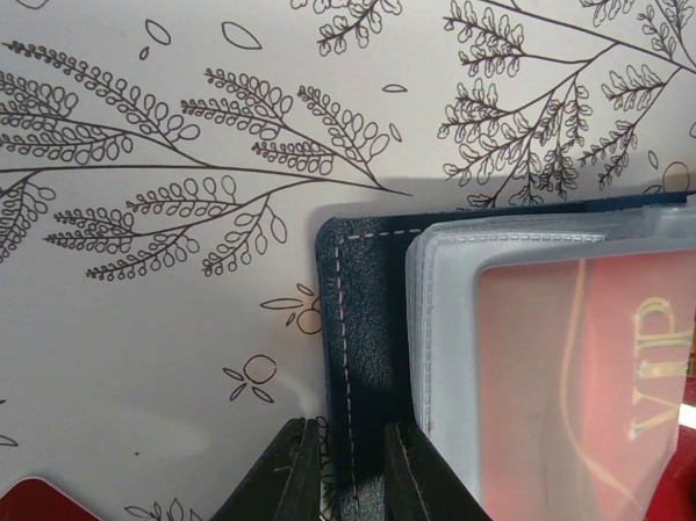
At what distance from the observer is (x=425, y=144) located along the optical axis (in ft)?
0.322

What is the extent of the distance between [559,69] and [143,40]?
82 mm

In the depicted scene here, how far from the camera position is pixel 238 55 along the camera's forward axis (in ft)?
0.277

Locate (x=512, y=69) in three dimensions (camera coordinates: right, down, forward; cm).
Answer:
(3.4, -3.9, 10.3)

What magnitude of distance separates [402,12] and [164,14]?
0.042 meters

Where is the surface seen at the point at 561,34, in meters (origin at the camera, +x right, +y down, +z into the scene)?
(0.045, -0.048, 0.106)

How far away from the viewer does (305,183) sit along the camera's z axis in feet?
0.299

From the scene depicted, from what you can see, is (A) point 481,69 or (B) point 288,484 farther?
(A) point 481,69

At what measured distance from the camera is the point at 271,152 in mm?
88

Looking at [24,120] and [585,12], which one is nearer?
[24,120]

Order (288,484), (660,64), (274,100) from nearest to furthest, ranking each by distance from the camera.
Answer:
(288,484) < (274,100) < (660,64)

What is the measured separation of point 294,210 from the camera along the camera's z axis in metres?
0.091

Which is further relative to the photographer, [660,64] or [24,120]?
[660,64]

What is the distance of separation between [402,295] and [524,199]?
36mm

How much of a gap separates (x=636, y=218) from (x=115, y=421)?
4.31 inches

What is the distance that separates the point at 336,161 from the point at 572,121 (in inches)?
2.16

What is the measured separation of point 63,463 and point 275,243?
2.03 inches

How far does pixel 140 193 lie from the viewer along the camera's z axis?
0.082 m

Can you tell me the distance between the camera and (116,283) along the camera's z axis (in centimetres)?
8.2

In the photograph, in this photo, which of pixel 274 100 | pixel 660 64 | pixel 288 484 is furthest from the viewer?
pixel 660 64

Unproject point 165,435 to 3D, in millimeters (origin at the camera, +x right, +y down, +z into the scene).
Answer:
(-32, 31, 88)

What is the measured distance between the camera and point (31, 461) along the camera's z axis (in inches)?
3.20

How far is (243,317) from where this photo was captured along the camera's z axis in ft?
0.296
